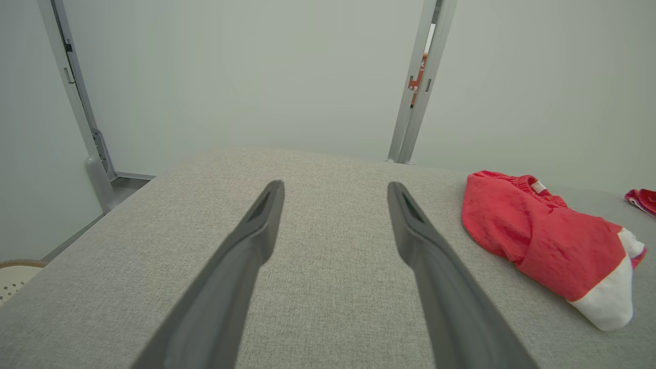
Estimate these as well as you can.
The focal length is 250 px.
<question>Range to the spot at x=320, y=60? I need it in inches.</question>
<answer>Approximately 27.0 in.</answer>
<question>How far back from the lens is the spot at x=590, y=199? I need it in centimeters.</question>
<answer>Approximately 45.5 cm.</answer>
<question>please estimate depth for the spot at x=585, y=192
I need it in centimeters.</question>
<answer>Approximately 48.3 cm.</answer>
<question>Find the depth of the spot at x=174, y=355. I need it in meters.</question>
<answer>Approximately 0.048 m.</answer>
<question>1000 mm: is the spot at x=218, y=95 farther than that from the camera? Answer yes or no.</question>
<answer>No.</answer>
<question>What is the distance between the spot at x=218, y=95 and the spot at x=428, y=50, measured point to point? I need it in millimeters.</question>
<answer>Approximately 613 mm.</answer>
